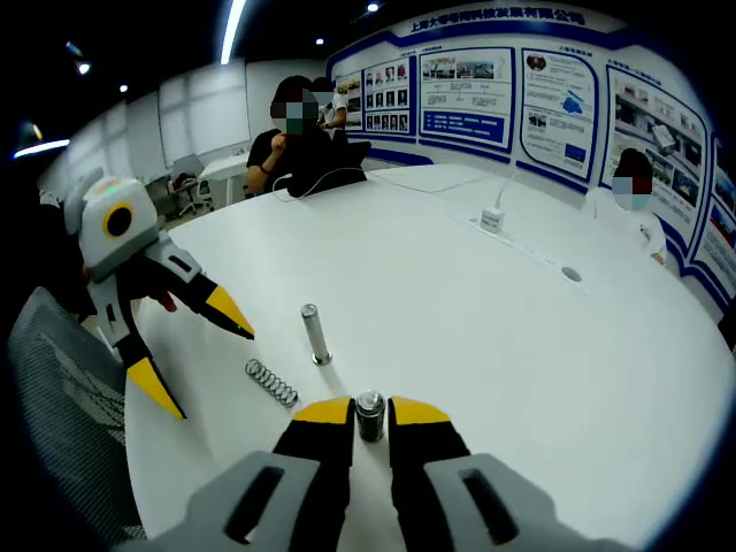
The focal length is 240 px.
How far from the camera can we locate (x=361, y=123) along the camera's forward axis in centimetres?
320.7

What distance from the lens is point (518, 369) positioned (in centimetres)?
17.6

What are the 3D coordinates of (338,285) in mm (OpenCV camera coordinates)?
(-38, 2, 275)

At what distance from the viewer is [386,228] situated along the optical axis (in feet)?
1.297

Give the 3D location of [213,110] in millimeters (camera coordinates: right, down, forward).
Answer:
(-2674, -2919, 2620)

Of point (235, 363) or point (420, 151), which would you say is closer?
point (235, 363)

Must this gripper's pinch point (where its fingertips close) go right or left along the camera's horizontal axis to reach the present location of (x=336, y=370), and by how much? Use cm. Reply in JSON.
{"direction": "left", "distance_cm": 3.3}

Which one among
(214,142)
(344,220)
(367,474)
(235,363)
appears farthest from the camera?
(214,142)

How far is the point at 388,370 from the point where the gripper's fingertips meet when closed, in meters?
0.062

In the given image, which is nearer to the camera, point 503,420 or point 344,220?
point 503,420

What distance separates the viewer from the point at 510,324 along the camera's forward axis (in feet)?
0.718

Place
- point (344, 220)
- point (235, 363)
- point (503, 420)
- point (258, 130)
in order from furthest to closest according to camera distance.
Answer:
1. point (258, 130)
2. point (344, 220)
3. point (235, 363)
4. point (503, 420)

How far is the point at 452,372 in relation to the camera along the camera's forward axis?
182mm

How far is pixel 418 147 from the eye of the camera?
8.458 feet

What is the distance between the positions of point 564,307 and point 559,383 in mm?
120

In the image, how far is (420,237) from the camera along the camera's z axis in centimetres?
36.8

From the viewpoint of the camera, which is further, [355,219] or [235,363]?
[355,219]

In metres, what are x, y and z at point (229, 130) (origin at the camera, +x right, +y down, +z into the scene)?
(-2.448, -2.639, 3.002)

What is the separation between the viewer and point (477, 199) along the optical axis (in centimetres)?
54.3

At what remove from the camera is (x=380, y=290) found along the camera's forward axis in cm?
26.8

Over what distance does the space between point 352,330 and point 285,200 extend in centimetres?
45.3

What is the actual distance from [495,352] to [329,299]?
17.4 centimetres

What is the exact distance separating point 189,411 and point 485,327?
28.6cm

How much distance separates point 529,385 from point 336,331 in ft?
0.596

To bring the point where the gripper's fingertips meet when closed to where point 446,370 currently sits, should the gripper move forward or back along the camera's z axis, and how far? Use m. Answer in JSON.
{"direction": "forward", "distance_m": 0.057}

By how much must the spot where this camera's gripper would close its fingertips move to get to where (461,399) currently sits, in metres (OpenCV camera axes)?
(0.064, 0.026, 0.035)

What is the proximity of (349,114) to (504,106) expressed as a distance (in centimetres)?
277.1
